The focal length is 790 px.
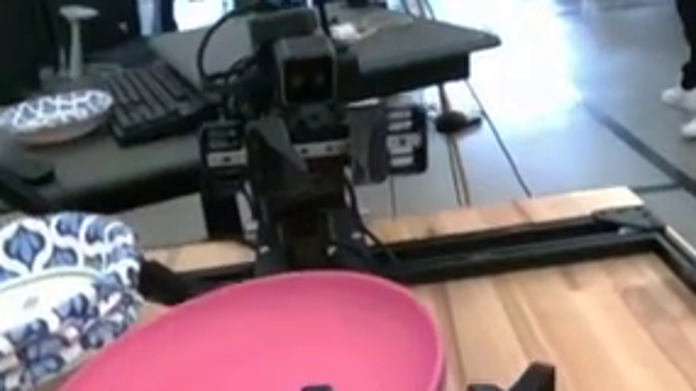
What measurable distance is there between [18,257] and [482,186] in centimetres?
284.2

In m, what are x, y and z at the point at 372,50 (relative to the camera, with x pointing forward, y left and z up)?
(1.283, -0.037, 0.225)

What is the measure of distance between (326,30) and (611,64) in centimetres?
441.0

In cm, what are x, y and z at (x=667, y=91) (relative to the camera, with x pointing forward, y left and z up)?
(410.7, -161.5, 51.6)

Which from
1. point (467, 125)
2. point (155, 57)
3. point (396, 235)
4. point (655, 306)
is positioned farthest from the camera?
point (467, 125)

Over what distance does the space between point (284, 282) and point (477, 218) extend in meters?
0.561

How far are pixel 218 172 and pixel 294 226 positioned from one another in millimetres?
189

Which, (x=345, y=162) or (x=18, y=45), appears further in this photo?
(x=18, y=45)

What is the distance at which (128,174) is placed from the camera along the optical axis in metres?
1.101

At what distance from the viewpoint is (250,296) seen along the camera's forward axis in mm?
440

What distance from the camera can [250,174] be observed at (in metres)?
0.632

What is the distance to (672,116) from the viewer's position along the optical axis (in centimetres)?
385.8

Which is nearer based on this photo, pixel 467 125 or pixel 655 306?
pixel 655 306

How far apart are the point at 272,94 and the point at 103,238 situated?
0.697 feet

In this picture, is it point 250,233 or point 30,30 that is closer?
point 250,233

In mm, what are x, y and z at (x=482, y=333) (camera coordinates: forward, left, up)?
(738, -125, -130)

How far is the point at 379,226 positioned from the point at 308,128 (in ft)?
1.223

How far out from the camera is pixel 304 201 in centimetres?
78.3

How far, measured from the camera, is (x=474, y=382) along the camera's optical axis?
2.188 ft

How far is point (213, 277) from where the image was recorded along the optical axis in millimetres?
863

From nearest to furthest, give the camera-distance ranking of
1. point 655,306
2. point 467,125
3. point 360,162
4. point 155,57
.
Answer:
1. point 360,162
2. point 655,306
3. point 155,57
4. point 467,125

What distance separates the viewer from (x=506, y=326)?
0.742 metres

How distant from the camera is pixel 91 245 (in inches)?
20.15
